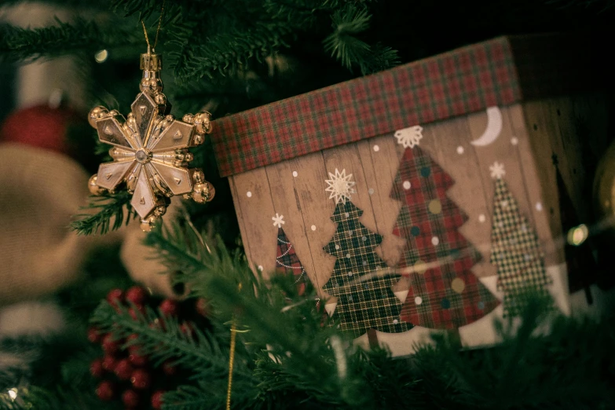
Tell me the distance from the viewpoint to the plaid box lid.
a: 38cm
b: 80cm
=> a
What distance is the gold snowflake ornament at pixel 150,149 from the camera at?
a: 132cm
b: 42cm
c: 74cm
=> b
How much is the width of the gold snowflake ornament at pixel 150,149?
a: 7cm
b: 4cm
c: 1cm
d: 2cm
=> a
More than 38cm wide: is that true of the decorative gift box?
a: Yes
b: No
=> b
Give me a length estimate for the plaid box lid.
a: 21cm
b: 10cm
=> a
